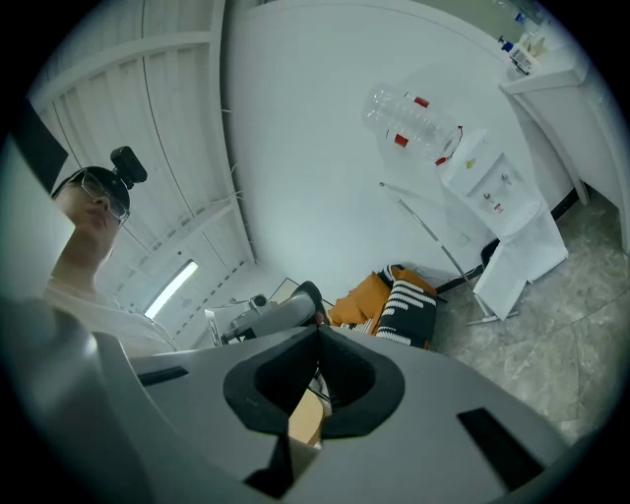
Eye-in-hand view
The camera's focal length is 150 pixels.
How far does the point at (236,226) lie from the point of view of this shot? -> 100.8 inches
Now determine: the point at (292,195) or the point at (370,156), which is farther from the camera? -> the point at (292,195)
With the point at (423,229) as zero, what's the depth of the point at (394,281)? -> 9.7 inches
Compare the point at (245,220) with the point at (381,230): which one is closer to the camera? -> the point at (381,230)
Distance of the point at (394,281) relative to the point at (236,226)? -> 105.6 inches
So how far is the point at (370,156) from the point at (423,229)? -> 25.2 inches
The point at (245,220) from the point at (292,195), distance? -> 56.0 inches
